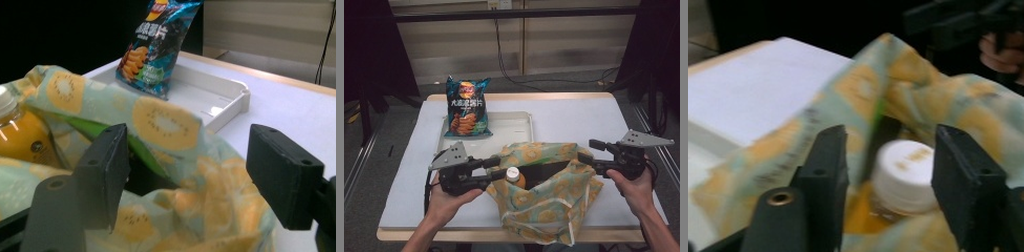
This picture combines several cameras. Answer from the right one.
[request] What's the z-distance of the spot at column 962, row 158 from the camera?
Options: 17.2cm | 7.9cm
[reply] 7.9cm
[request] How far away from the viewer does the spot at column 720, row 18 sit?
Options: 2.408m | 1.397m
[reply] 1.397m
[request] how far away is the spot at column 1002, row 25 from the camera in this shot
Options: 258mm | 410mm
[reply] 258mm
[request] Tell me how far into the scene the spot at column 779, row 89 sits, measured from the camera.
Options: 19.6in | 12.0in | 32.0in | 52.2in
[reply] 19.6in
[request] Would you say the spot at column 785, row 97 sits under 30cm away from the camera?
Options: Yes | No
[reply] No
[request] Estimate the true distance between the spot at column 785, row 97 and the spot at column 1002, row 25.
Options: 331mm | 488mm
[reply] 331mm
